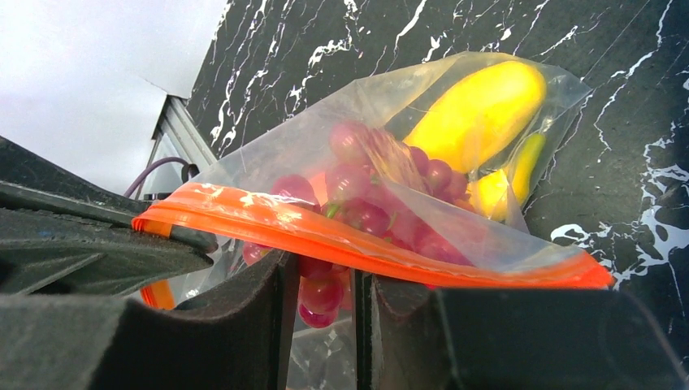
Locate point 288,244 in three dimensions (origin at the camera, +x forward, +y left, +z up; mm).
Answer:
(107, 17, -14)

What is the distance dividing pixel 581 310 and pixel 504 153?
0.233m

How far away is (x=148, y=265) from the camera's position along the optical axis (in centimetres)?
13.0

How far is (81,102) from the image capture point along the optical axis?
0.565 m

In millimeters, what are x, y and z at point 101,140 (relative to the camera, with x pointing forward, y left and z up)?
(622, 433, 103)

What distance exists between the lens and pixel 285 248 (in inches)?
4.24

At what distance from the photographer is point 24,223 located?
109 mm

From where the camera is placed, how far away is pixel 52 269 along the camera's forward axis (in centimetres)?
12.8

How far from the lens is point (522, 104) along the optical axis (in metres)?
0.232

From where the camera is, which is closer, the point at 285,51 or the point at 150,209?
the point at 150,209

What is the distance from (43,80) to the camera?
1.699 ft

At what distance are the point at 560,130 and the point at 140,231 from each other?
26.6cm

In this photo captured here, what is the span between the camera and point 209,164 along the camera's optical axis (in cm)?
54.9

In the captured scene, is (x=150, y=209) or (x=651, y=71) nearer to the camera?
(x=150, y=209)

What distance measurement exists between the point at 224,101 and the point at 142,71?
0.175 meters

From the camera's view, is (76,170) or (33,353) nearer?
(33,353)

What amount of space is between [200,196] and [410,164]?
103 millimetres

